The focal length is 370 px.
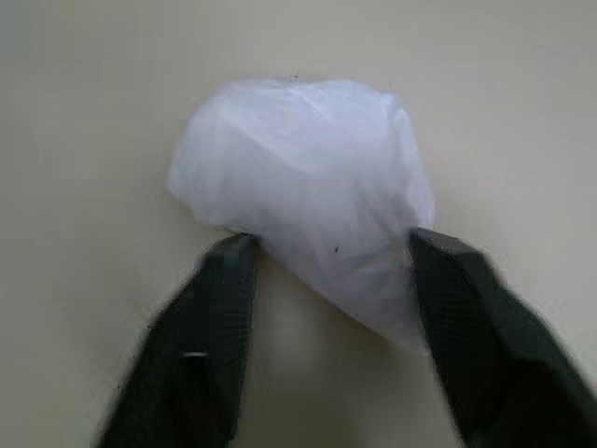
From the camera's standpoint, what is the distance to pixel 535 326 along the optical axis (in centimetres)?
6.2

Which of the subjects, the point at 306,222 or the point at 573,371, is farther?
the point at 306,222

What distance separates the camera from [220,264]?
0.075m

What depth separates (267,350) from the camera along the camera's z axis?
9.2 centimetres

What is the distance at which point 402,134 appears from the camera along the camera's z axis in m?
0.101

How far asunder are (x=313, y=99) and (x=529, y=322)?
0.231 feet

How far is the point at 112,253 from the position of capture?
9.4 centimetres

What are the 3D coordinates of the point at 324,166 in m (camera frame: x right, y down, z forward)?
(0.008, -0.014, 0.093)

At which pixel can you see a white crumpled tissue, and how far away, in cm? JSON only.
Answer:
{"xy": [303, 168], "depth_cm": 9.2}

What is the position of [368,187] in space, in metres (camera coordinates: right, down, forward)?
(0.019, -0.009, 0.094)

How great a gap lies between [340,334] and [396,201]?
0.121 ft

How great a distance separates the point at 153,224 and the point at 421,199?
0.070 m

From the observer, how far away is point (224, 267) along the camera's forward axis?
0.075 metres

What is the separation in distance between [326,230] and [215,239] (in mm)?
28

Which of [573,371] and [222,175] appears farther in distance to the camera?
[222,175]

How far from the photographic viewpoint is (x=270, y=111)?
3.72 inches

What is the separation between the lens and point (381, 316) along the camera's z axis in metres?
0.090
